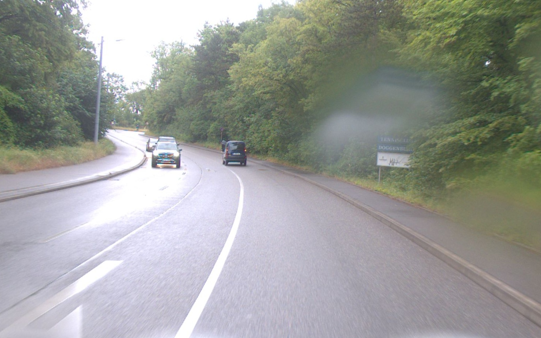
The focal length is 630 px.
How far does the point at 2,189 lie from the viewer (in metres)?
18.9

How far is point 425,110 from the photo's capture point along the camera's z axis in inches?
748

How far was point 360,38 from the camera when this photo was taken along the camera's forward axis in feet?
111

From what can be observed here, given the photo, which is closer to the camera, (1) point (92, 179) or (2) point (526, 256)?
(2) point (526, 256)

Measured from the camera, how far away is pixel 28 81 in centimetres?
3480

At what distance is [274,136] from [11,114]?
22.0 metres

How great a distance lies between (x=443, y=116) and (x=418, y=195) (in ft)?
8.26

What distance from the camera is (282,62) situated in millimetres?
41667

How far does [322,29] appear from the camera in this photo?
120 ft

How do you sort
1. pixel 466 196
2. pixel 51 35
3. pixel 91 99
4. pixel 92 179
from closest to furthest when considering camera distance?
pixel 466 196, pixel 92 179, pixel 51 35, pixel 91 99

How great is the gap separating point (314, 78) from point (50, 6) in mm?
18075

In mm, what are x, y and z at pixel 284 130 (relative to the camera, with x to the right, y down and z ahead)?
(1123, -2976, 51517)

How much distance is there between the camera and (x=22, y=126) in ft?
109

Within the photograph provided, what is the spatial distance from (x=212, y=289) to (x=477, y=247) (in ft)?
14.7

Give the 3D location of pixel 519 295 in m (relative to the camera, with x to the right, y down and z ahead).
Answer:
(2.57, 1.25, 6.39)

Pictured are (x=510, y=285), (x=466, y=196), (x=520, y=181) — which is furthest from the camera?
(x=466, y=196)

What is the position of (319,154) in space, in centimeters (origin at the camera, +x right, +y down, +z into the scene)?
(277, -75, 3555)

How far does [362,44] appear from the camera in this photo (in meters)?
32.4

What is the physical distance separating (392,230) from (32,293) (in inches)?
290

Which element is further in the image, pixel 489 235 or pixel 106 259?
pixel 489 235

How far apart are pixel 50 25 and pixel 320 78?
20811mm

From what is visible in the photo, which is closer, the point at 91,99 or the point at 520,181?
the point at 520,181

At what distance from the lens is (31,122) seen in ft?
110
